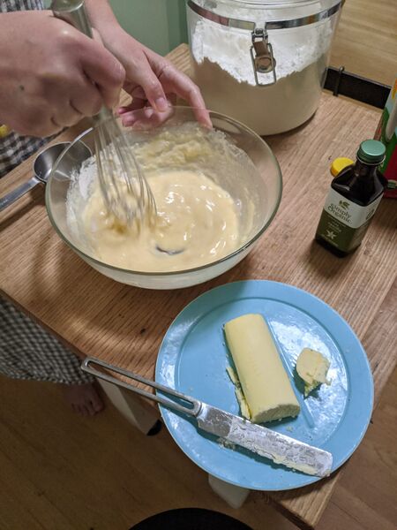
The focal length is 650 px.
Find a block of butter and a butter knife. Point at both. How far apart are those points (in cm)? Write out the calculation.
Block of butter: at (260, 369), depth: about 57.3 cm
Butter knife: at (226, 424), depth: about 55.4 cm
Gap across the image: about 5.3 cm
Depth gap = 57.3 - 55.4 = 1.9 cm
Total distance = sqrt(gap across the image^2 + depth gap^2) = sqrt(5.3^2 + 1.9^2) = 5.6 cm
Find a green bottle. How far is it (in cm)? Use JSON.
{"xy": [353, 200], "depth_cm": 60.5}
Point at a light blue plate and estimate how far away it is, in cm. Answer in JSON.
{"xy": [292, 333], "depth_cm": 61.3}
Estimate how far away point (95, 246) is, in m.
0.658
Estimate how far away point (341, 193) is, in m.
0.610
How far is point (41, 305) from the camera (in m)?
0.642
